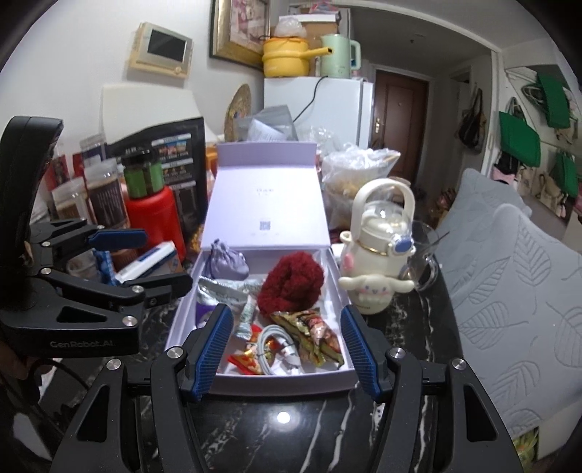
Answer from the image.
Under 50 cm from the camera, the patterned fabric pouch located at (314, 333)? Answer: yep
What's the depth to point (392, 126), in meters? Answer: approx. 2.989 m
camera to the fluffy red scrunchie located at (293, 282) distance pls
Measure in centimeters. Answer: approx. 27.7 cm
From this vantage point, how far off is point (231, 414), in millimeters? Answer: approx. 198 mm
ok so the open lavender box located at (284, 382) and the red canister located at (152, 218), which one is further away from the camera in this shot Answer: the red canister
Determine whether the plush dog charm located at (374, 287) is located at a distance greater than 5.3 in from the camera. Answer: yep
